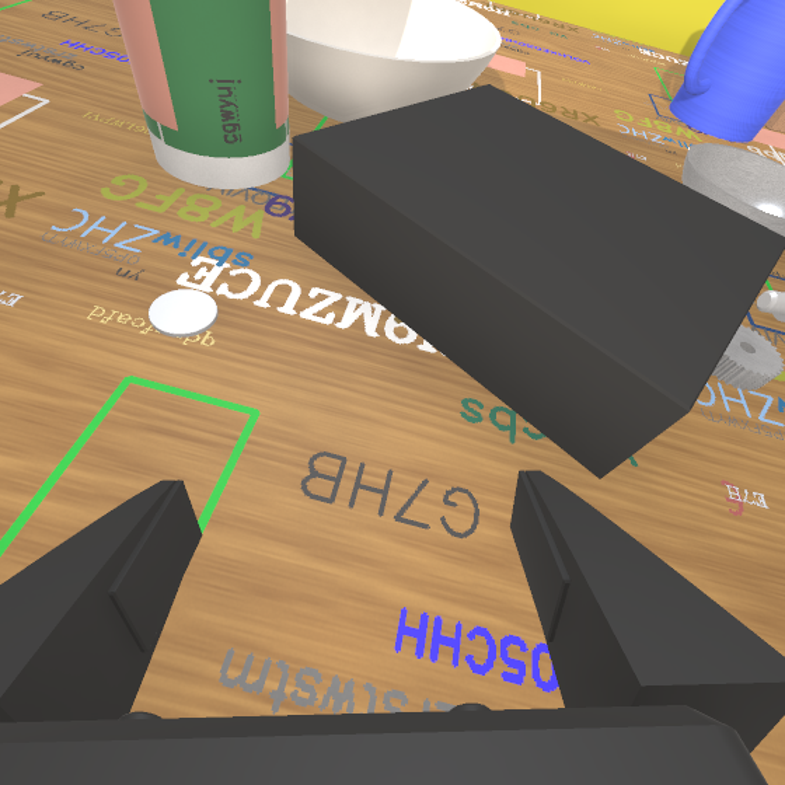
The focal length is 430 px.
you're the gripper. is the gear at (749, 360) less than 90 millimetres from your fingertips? No.
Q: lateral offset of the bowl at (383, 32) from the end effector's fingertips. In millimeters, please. Right by 6 millimetres.
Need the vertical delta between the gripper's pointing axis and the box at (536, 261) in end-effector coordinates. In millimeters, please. Up by 39 millimetres.
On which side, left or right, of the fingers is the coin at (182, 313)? Left.
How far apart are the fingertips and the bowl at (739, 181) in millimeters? About 347 millimetres.
